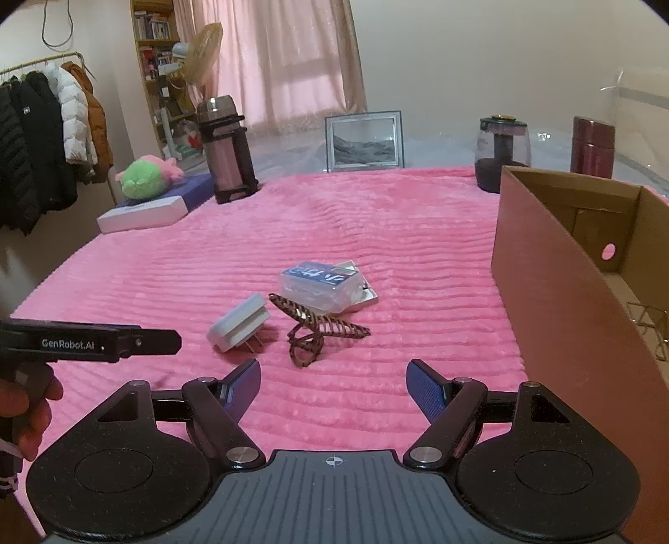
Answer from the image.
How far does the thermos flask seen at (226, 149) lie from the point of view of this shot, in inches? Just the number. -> 27.7
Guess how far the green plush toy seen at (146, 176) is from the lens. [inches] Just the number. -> 29.3
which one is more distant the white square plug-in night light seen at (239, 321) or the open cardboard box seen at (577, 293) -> white square plug-in night light
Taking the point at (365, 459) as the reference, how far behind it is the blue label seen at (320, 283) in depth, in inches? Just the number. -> 10.5
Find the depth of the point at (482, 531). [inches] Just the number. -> 1.3
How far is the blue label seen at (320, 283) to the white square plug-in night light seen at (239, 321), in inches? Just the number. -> 3.5
